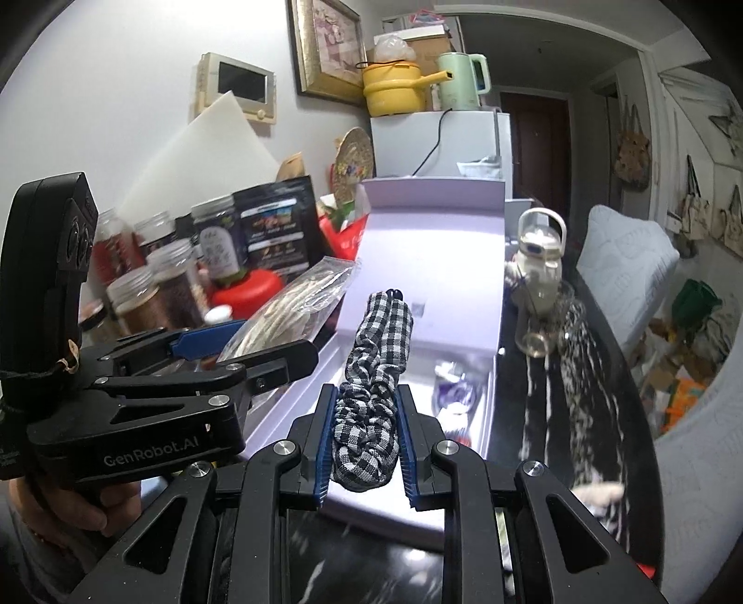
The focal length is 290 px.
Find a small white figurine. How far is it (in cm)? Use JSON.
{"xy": [538, 260], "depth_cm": 42.4}
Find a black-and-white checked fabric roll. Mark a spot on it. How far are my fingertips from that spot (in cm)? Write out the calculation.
Where the fingertips would meet: at (368, 395), depth ≈ 12.9 cm
Black-and-white checked fabric roll: at (377, 371), depth ≈ 11.9 cm
Forward = object depth - fingertip depth = 11.9 - 12.9 = -1.0 cm
Right of the fingertips ≈ 0.4 cm
Down from the fingertips ≈ -1.3 cm
Total distance = √(forward² + right² + down²) = √((-1.0)² + 0.4² + (-1.3)²) = 1.7 cm
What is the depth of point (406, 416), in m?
0.096
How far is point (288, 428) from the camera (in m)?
0.314
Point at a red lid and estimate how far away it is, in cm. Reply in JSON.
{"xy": [250, 286], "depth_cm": 34.5}
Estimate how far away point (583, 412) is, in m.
0.282
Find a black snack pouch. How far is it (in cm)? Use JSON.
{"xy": [273, 228], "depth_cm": 40.6}
